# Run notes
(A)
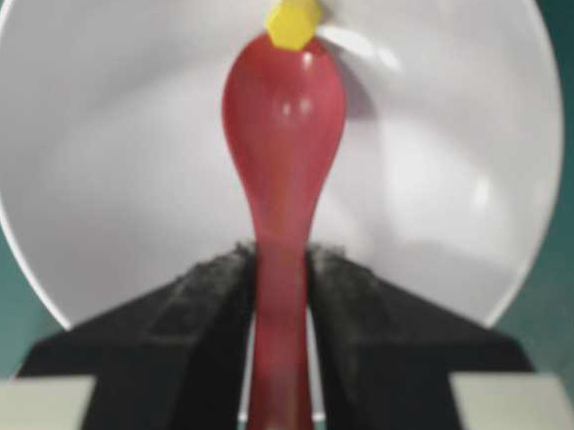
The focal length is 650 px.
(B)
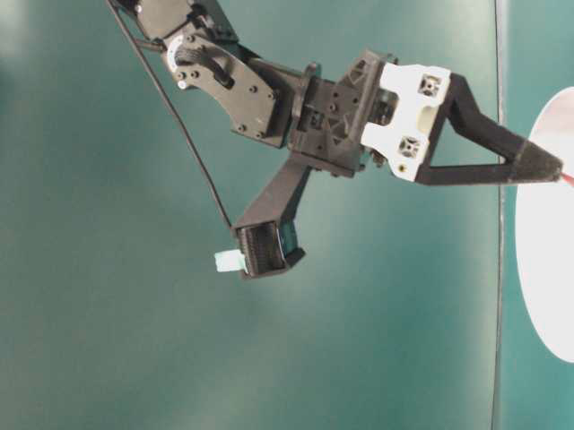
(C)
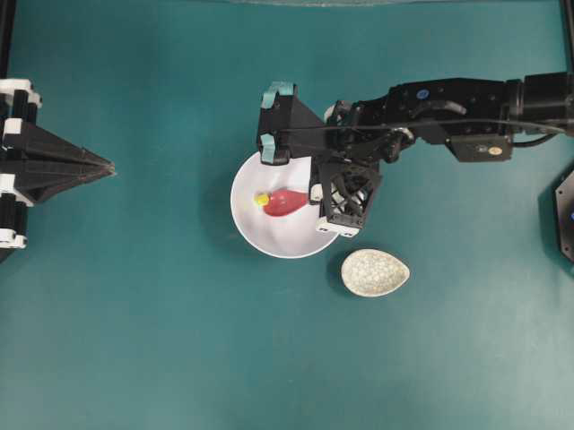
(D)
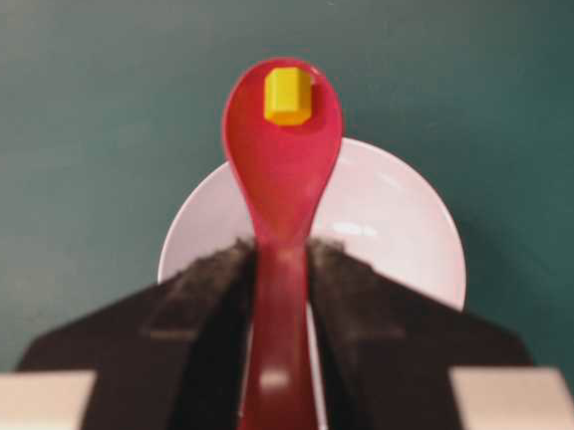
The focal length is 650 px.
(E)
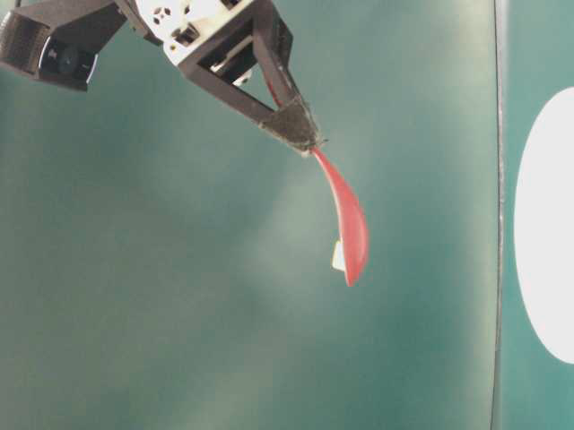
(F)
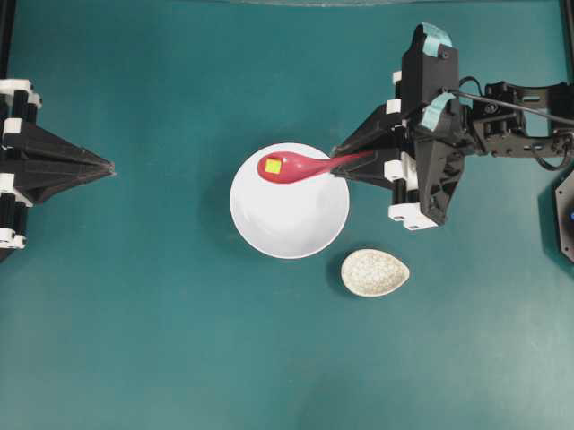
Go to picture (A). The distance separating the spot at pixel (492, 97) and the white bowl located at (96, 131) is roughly 11.9cm.
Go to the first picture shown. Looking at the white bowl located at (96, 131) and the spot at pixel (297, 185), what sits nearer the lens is the spot at pixel (297, 185).
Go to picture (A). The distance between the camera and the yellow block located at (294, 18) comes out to 18.9cm.
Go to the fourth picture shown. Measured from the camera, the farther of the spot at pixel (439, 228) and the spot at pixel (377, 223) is the spot at pixel (377, 223).
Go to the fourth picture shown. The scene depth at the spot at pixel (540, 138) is 40.3cm.
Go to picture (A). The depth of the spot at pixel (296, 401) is 14.7cm.
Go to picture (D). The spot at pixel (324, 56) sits 45.0cm from the camera.
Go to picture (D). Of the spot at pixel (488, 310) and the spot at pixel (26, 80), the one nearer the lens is the spot at pixel (488, 310).
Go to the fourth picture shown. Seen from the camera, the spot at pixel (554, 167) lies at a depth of 39.4cm.
